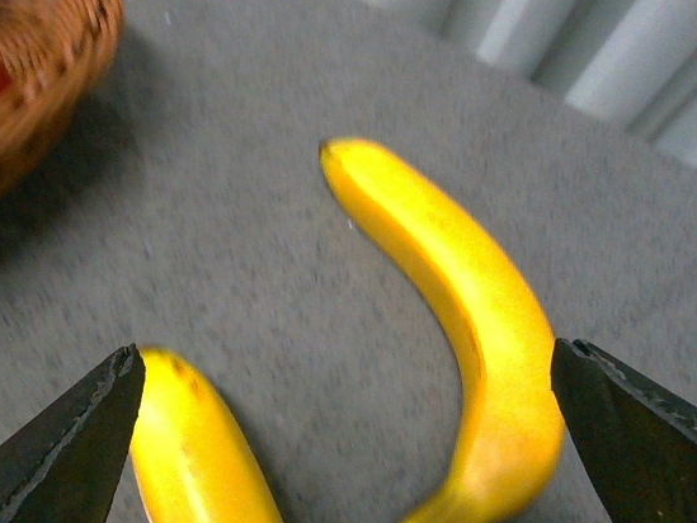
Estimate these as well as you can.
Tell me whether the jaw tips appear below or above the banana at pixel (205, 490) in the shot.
above

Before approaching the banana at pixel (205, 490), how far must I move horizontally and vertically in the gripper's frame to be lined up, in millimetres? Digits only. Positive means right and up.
-34, -70

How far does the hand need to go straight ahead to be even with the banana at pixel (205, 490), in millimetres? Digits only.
17

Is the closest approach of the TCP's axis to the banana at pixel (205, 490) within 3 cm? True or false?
false

